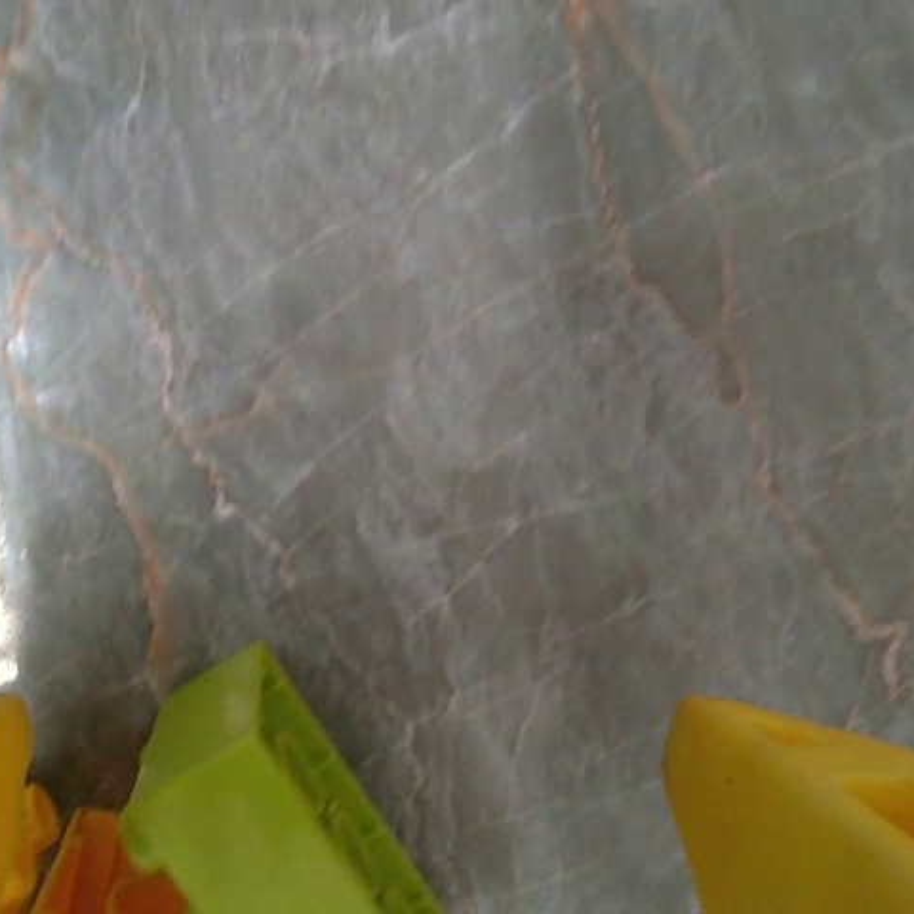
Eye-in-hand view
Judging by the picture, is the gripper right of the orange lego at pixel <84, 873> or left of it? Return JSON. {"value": "right"}
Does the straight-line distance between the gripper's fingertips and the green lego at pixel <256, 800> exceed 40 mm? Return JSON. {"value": false}
